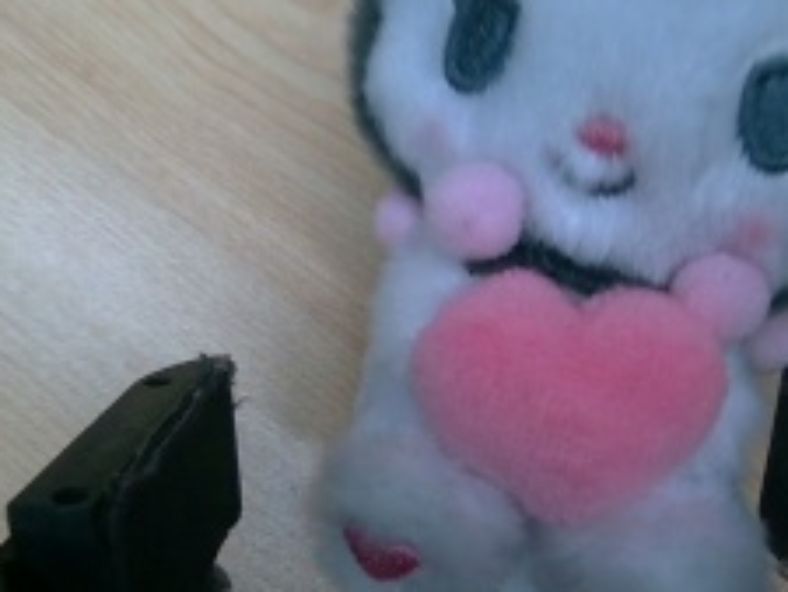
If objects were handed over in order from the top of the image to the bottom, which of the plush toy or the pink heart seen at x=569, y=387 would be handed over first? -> The plush toy.
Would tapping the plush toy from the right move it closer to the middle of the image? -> Yes.
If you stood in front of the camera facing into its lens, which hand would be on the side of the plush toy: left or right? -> Left.
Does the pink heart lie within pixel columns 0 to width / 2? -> No.
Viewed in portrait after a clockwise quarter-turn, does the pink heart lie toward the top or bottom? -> Bottom.
